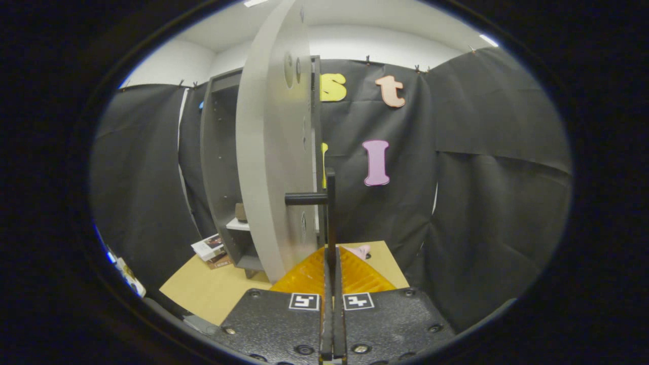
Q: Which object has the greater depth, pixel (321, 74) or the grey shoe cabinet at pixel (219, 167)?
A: pixel (321, 74)
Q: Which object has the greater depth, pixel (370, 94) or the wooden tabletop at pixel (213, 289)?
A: pixel (370, 94)
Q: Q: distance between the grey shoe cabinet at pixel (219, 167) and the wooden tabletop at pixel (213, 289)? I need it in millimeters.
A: 637 mm
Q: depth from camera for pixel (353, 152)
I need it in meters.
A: 0.956 m
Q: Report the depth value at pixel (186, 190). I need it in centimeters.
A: 90.8 cm
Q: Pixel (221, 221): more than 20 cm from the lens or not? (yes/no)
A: yes
